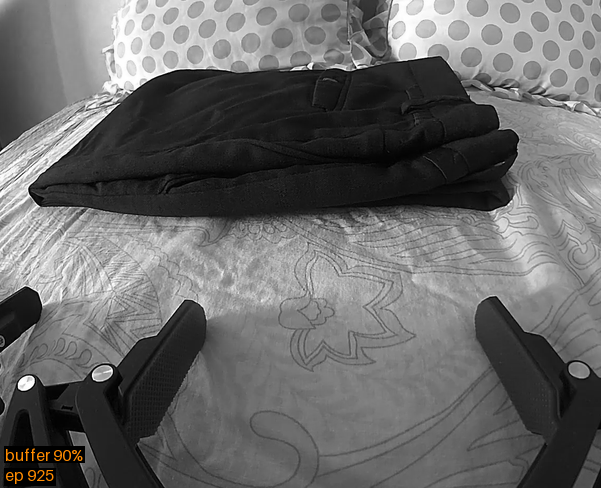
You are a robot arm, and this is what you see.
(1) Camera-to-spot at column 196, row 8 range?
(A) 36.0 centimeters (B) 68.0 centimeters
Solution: A
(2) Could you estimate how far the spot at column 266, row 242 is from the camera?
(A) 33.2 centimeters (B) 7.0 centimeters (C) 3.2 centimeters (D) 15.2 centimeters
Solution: D
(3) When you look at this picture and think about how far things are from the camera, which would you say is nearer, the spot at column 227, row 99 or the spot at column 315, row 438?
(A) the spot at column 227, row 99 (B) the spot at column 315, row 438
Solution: B
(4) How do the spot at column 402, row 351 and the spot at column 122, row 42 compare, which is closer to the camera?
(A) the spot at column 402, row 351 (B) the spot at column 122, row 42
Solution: A
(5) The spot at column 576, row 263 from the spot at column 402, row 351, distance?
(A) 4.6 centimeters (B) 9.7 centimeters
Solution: B
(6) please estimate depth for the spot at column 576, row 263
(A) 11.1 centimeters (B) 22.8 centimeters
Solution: A
